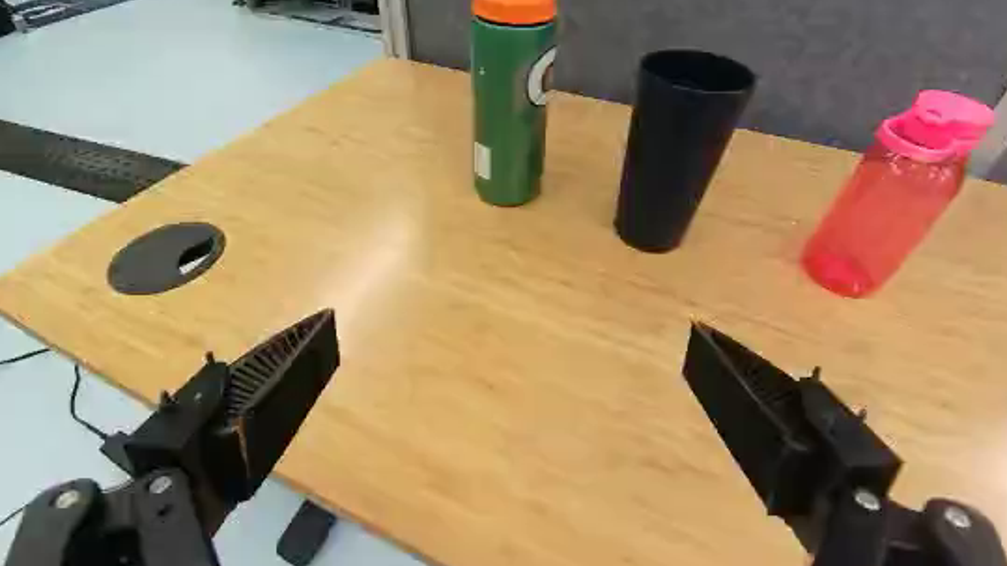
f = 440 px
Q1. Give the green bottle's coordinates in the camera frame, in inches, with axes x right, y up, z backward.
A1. (0.1, 6.9, -13.9)

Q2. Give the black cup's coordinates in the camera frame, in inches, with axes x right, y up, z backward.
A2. (5.3, 3.9, -12.6)

